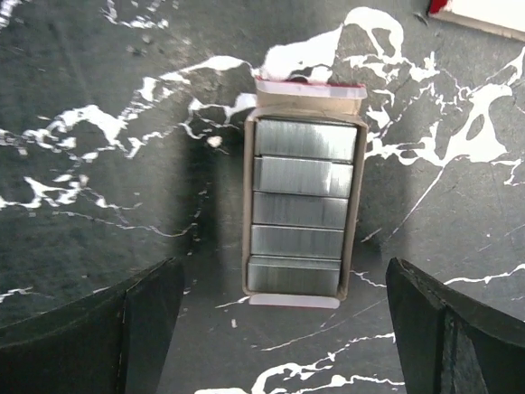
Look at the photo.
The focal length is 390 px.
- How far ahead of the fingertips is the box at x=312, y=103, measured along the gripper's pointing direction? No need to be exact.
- approx. 3cm
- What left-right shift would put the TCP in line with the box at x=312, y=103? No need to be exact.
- right by 1cm
